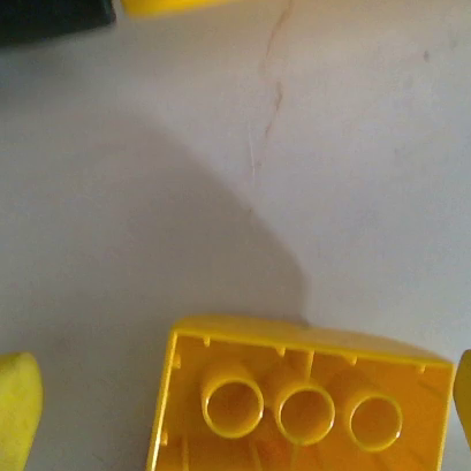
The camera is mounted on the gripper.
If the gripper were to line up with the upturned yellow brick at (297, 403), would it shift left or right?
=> Going by the photo, right.
